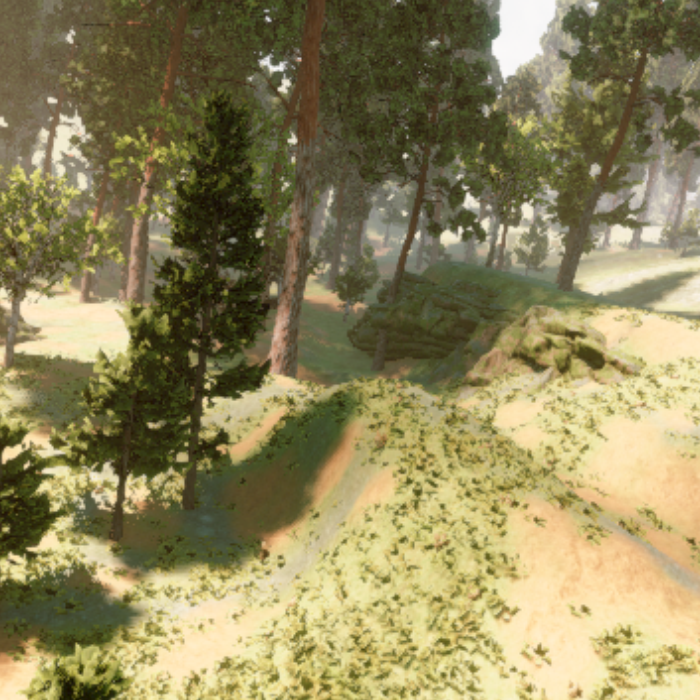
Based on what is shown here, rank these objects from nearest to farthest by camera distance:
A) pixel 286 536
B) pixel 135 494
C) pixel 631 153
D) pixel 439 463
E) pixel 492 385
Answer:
pixel 439 463 < pixel 286 536 < pixel 135 494 < pixel 492 385 < pixel 631 153

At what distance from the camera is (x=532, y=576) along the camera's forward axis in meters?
18.2

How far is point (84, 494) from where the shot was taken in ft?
87.3

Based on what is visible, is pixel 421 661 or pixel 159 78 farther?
pixel 159 78

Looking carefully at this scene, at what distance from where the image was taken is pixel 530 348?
33394 millimetres

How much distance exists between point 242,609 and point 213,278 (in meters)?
11.3

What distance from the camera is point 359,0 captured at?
42.5 meters

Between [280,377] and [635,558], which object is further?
[280,377]

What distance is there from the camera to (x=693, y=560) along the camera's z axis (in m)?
20.8

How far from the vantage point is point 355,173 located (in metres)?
76.2

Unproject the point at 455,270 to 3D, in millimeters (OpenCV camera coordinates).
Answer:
(8292, -6214, 48627)

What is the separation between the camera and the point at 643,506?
2366 centimetres

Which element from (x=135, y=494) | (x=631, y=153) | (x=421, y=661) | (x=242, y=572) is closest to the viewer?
(x=421, y=661)

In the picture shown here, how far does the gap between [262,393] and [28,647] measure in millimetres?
17425

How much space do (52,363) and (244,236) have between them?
17.5 meters

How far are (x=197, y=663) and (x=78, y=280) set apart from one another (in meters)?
53.0

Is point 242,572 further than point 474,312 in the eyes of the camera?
No

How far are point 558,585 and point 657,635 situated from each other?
271cm

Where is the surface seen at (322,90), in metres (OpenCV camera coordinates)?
(-1.93, -19.30, 46.49)

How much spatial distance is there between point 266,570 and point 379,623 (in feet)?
20.9

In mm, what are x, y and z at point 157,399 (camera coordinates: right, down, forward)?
(-6773, 1726, 23269)

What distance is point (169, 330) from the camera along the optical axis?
893 inches

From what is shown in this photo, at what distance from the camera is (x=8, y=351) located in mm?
33505
